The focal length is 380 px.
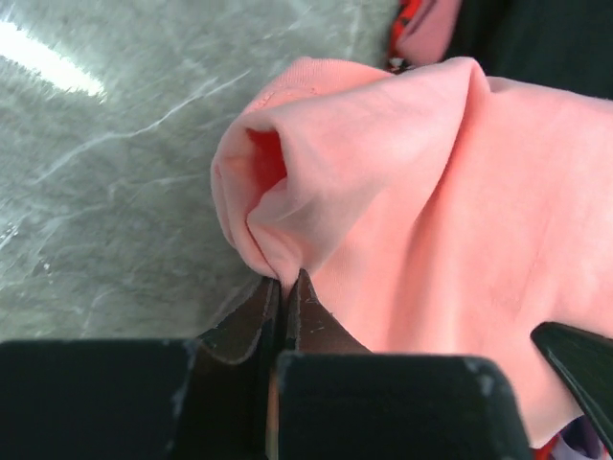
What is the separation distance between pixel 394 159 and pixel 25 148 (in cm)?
17.3

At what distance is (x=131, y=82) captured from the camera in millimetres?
195

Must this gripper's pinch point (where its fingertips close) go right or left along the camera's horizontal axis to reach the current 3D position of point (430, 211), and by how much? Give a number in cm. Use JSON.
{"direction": "right", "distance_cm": 6.4}

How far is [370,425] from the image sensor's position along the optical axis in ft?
0.097

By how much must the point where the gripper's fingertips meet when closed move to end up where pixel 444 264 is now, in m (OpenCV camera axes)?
(0.072, -0.002, 0.029)

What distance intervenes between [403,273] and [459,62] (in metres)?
0.096

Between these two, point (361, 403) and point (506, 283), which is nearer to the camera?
point (361, 403)

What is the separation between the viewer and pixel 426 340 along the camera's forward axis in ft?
0.584

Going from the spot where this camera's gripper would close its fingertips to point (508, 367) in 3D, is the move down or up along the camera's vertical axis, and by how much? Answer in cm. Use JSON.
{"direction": "down", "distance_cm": 5.0}

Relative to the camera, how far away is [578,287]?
17.7 centimetres

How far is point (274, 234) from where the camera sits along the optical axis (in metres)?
0.129

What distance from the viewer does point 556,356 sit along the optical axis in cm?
17.8

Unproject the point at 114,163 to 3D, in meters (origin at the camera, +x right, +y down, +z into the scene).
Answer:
(-0.103, -0.037, 0.201)

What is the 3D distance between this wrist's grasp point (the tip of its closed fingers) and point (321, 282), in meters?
0.013

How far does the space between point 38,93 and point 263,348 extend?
181 millimetres

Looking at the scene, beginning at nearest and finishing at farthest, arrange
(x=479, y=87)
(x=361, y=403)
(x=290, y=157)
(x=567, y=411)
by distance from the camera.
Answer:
(x=361, y=403) < (x=290, y=157) < (x=479, y=87) < (x=567, y=411)

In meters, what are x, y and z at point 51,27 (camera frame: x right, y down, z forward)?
(-0.118, -0.095, 0.173)

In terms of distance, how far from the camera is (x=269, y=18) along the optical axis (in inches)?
8.81

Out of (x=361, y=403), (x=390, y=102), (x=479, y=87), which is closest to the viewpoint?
(x=361, y=403)

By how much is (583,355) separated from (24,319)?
0.279 metres

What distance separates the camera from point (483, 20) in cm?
22.4

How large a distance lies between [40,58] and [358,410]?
215mm

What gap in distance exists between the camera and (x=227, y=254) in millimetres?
250

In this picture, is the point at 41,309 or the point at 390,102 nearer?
the point at 390,102

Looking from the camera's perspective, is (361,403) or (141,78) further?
(141,78)

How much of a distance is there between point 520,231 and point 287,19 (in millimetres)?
181

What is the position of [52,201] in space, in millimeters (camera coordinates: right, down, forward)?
(-130, -16, 190)
